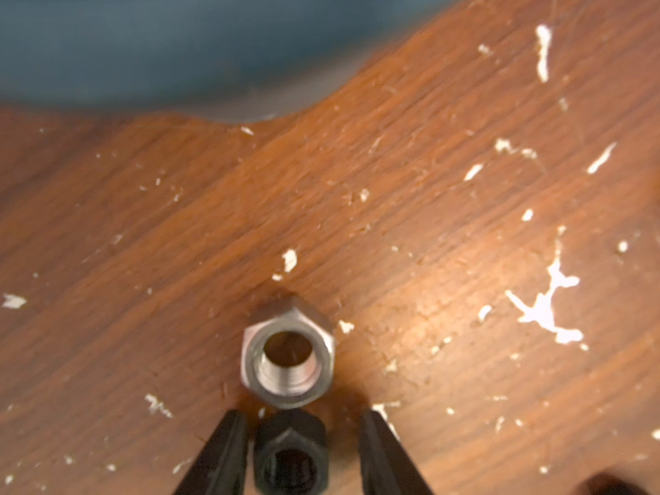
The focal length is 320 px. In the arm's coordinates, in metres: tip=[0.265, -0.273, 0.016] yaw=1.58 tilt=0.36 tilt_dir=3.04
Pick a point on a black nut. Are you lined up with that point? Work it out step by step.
Black nut: at (290, 454)
Going straight down, the gripper lands at: (300, 418)
Gap right in the image ≈ -0.003 m
Gap up in the image ≈ -0.008 m
Image right, in the arm's axes = (cos(yaw), sin(yaw)) = (cos(1.58), sin(1.58)) = (-0.009, 1.000)
Image up, in the arm's axes = (-sin(yaw), cos(yaw)) = (-1.000, -0.009)
Move = gap right × image right + gap up × image up = -0.003 × (-0.009, 1.000) + (-0.008) × (-1.000, -0.009) = (0.008, -0.003) m
Target = tip + move = (0.265, -0.273) + (0.008, -0.003) = (0.273, -0.276) m
Length of the move = √(0.008² + (-0.003)²) = 0.009 m
Lined up (within 0.02 m)? 0.009 < 0.02, so yes
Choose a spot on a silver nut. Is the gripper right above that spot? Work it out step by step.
Silver nut: at (287, 359)
Going straight down, the gripper lands at: (300, 418)
Gap right in the image ≈ -0.004 m
Gap up in the image ≈ 0.018 m
Image right, in the arm's axes = (cos(yaw), sin(yaw)) = (cos(1.58), sin(1.58)) = (-0.009, 1.000)
Image up, in the arm's axes = (-sin(yaw), cos(yaw)) = (-1.000, -0.009)
Move = gap right × image right + gap up × image up = -0.004 × (-0.009, 1.000) + 0.018 × (-1.000, -0.009) = (-0.018, -0.004) m
Target = tip + move = (0.265, -0.273) + (-0.018, -0.004) = (0.247, -0.277) m
Length of the move = √((-0.018)² + (-0.004)²) = 0.018 m
Lined up (within 0.02 m)? 0.018 < 0.02, so yes
